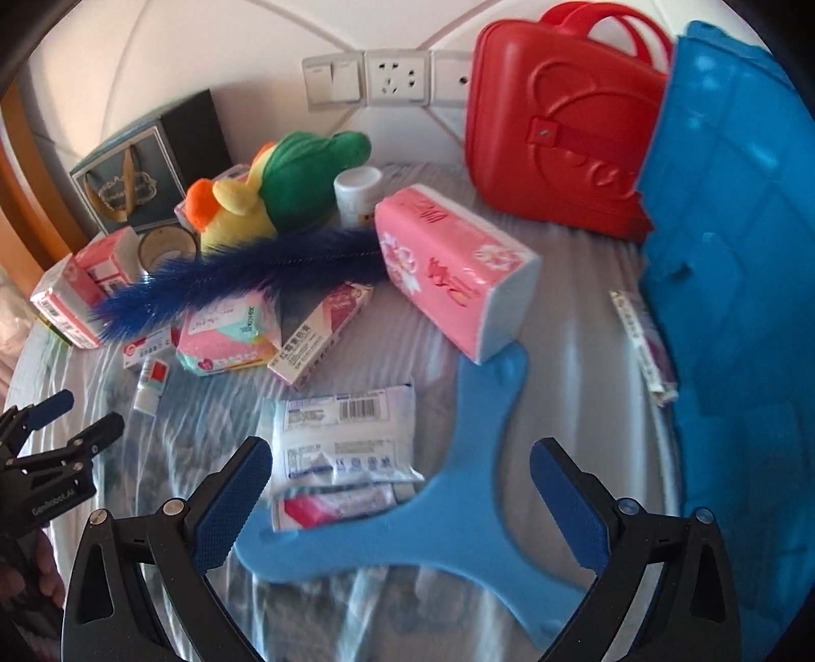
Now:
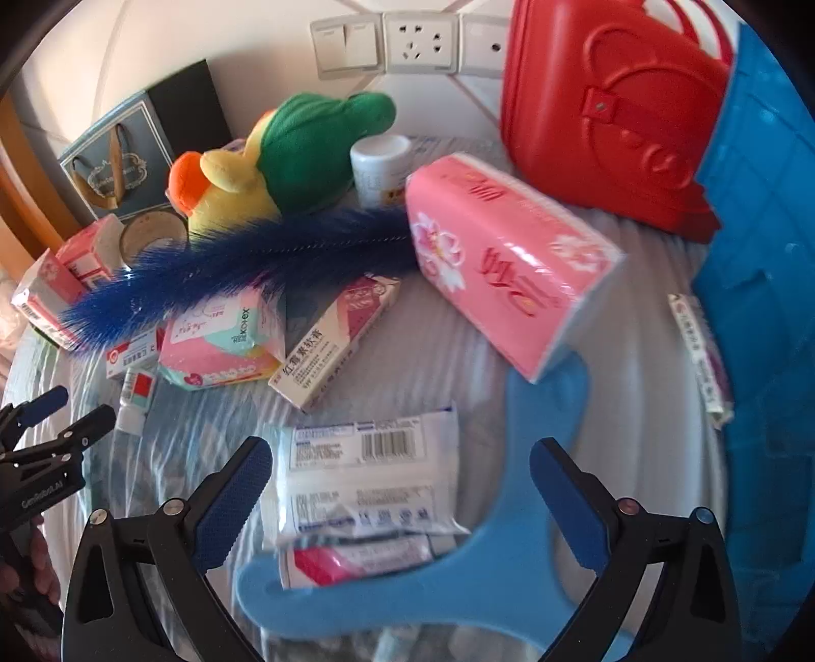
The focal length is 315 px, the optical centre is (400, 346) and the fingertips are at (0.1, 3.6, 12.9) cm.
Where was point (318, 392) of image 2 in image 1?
[306, 372]
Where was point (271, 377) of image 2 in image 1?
[269, 361]
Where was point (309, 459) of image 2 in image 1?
[298, 421]
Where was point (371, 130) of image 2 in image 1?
[350, 164]
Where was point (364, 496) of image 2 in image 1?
[340, 447]
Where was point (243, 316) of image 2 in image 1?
[249, 312]
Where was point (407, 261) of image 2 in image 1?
[379, 271]
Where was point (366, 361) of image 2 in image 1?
[345, 349]
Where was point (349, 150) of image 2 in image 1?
[332, 181]
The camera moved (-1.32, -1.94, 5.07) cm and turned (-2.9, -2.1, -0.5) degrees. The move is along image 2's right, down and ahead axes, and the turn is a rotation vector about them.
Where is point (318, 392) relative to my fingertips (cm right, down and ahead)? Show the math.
Same point in image 1: (306, 372)
Lens distortion: small
Without the rotation = (306, 372) rotated by (2.9, 2.1, 0.5) degrees = (319, 355)
Shift in y = 355 − 392 = -37 px
Pixels from centre = 355 − 346 = 9 px
Depth = (focal length × move down − pixels from centre × move ahead) ÷ shift = (315 × (-1.94) − 9 × 5.07) ÷ (-37) = (-611.1 − 45.63) ÷ (-37) = -656.73 ÷ (-37) = 17.7 cm
Right of the camera ≈ -4.8 cm
Down from the camera ≈ 2.7 cm
From the fingertips = (right, down, depth) − fingertips = (-4.8, 2.7, 17.7) − (0.1, 3.6, 12.9) = (-4.9, -0.9, 4.8) cm
Between the fingers? no
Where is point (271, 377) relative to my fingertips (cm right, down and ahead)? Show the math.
Same point in image 1: (269, 361)
Lens distortion: small
Without the rotation = (269, 361) rotated by (2.9, 2.1, 0.5) degrees = (282, 344)
Shift in y = 344 − 377 = -33 px
Pixels from centre = 344 − 346 = -2 px
Depth = (focal length × move down − pixels from centre × move ahead) ÷ shift = (315 × (-1.94) − (-2) × 5.07) ÷ (-33) = (-611.1 − (-10.14)) ÷ (-33) = -600.96 ÷ (-33) = 18.2 cm
Right of the camera ≈ -8.0 cm
Down from the camera ≈ 1.9 cm
From the fingertips = (right, down, depth) − fingertips = (-8.0, 1.9, 18.2) − (0.1, 3.6, 12.9) = (-8.1, -1.7, 5.3) cm
Between the fingers? no
